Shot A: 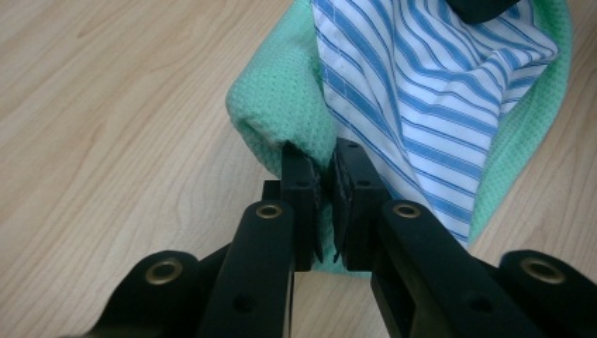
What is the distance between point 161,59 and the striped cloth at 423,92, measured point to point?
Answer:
about 0.161 m
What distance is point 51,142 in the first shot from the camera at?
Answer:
about 0.179 m
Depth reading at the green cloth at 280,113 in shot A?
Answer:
about 0.096 m
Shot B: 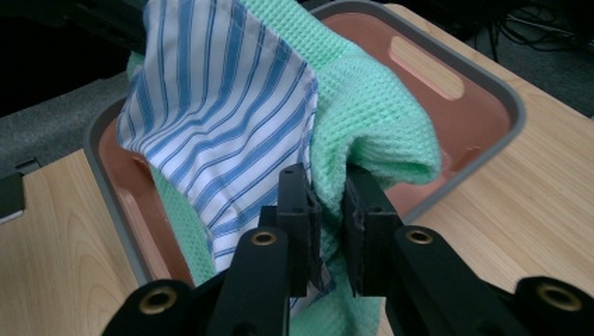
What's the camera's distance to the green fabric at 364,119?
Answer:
about 0.088 m
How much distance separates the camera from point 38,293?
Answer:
about 0.242 m
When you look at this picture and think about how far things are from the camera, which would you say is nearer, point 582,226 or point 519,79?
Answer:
point 582,226
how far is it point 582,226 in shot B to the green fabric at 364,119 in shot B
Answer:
about 0.285 m
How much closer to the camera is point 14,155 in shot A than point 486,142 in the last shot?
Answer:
0.061 m
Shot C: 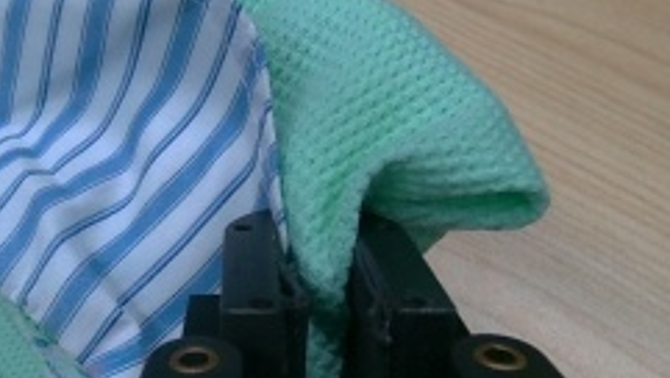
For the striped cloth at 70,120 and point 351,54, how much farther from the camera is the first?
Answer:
about 0.023 m
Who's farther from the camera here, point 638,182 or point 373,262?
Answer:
point 638,182
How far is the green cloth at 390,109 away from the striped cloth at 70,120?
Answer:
about 0.068 m
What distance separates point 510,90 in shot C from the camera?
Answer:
about 0.189 m
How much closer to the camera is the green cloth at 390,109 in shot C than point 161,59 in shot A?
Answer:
0.104 m
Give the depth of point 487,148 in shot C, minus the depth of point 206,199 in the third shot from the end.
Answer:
-0.072 m
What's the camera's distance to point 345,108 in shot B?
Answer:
about 0.090 m
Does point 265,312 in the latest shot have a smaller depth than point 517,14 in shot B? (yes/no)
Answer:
yes
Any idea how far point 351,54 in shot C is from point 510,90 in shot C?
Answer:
about 0.105 m
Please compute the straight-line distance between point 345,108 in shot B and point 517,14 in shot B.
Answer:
about 1.930 m
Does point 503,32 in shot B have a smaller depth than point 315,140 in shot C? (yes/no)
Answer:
no
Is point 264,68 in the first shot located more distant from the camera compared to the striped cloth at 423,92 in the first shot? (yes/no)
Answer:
no
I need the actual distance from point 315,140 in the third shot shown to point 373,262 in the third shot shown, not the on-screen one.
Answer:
about 0.021 m
